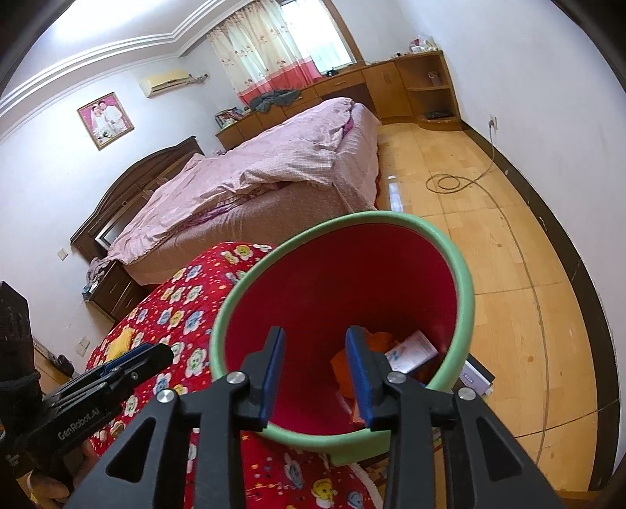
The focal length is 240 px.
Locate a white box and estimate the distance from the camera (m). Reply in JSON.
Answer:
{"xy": [412, 349], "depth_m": 0.325}

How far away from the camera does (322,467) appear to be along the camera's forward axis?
0.611 ft

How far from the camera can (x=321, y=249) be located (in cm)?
30.1

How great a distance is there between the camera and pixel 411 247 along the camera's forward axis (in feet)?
0.77

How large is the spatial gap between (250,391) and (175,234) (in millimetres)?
1306

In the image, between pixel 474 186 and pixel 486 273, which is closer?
pixel 486 273

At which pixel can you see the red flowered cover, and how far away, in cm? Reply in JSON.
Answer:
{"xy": [188, 313], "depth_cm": 31.9}

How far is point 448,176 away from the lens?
4.070 ft

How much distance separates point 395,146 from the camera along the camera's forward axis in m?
1.85

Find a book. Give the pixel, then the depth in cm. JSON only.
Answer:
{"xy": [475, 378], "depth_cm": 29.8}

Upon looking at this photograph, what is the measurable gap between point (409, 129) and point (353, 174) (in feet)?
6.22

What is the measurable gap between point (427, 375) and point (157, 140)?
3296 mm

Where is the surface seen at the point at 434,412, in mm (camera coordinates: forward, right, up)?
(62, 40, -46)

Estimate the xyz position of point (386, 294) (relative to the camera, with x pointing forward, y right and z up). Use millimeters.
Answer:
(323, 100, -31)

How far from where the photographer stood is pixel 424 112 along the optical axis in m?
1.90

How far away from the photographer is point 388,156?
5.770ft

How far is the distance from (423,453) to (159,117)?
3.53 meters

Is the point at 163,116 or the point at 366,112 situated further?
the point at 163,116

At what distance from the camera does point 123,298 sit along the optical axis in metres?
1.52

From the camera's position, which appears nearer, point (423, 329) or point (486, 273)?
point (423, 329)
